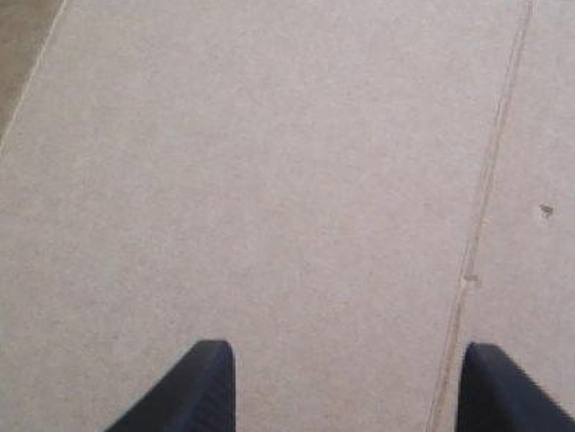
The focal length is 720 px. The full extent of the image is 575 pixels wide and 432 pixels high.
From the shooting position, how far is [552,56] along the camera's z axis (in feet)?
0.943

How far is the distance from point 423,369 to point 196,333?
8.4cm

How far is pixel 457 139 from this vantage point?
0.929 feet

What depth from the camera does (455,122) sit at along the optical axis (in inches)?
11.23

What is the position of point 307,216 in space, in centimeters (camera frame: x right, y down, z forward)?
(0.8, 0.0, 28.1)

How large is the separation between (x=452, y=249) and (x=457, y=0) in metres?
0.109

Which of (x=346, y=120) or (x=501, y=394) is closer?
(x=501, y=394)

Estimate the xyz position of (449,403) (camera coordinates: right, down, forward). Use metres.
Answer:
(0.057, 0.066, 0.253)

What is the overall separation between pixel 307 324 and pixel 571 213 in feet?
0.355

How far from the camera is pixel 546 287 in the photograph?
0.262 meters

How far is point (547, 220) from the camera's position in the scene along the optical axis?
0.269 m

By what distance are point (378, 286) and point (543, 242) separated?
0.212 ft

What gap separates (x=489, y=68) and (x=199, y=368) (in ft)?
0.730

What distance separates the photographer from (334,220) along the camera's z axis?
27.9 centimetres

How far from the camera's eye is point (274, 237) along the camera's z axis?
0.920ft

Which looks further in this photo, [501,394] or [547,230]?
[547,230]

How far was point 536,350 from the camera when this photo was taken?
0.256 meters

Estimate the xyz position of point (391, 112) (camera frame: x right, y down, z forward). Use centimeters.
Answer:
(4.2, -4.2, 29.1)

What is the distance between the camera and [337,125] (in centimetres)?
29.2

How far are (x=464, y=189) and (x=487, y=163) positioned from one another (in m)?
0.014

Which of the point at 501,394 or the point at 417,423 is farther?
the point at 417,423
